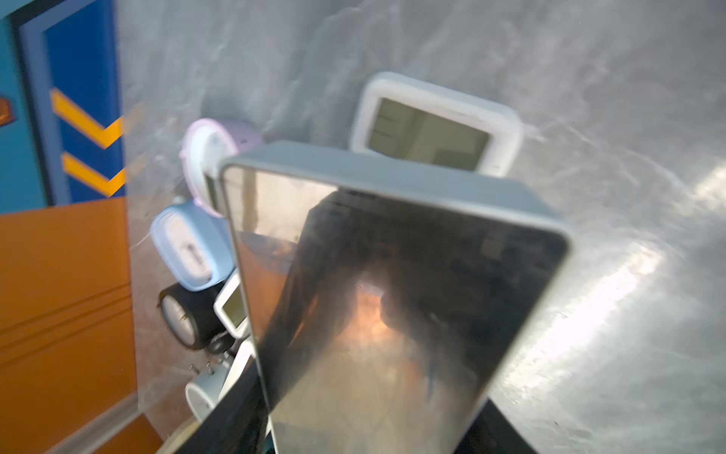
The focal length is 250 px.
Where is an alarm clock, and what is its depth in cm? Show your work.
Location: (422, 122)
Edges: (358, 109), (522, 138)
Size in pixels = √((522 - 358)² + (138 - 109)²) = 167 px
True size ≈ 9.0 cm
Distance from the camera = focal length · true size / size in pixels = 250 · 9.0 / 167 = 13.5 cm
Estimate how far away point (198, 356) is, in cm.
43.3
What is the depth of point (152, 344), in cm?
53.4
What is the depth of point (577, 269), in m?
0.146
